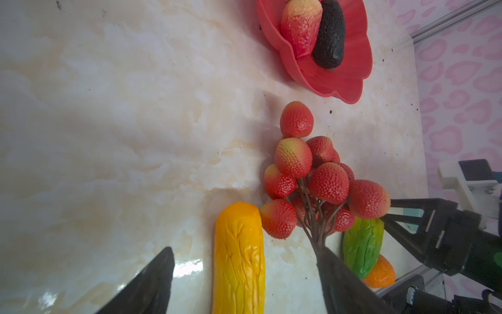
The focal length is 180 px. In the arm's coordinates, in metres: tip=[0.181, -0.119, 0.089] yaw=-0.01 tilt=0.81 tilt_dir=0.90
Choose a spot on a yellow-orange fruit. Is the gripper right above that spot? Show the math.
Yellow-orange fruit: at (239, 258)
Where the gripper would land: (194, 226)
Error right in the picture ≈ 0.025 m
Error up in the picture ≈ -0.019 m
Picture right, in the arm's axes = (cos(yaw), sin(yaw)) = (cos(-0.01), sin(-0.01)) = (1.000, -0.010)
Picture up, in the arm's axes = (-sin(yaw), cos(yaw)) = (0.010, 1.000)
Move = error right · picture right + error up · picture up = 0.025 · (1.000, -0.010) + (-0.019) · (0.010, 1.000) = (0.025, -0.019) m
Goal = tip + move = (0.181, -0.119) + (0.025, -0.019) = (0.206, -0.138) m
Distance to move = √(0.025² + (-0.019)²) = 0.031 m
Lined up (within 0.02 m)? 0.031 ≥ 0.02, so no
